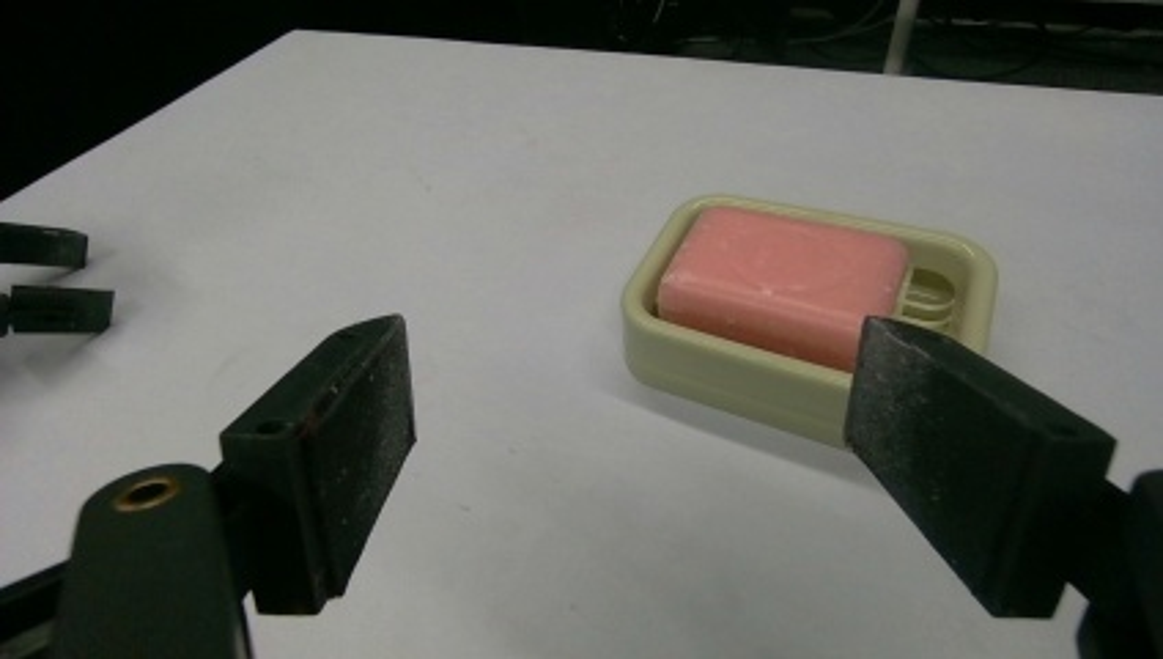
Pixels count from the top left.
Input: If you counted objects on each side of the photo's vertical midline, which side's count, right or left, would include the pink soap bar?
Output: Right
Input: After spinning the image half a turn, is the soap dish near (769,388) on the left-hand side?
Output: Yes
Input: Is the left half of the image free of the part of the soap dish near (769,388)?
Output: Yes
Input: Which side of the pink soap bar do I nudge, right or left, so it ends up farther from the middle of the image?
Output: Left
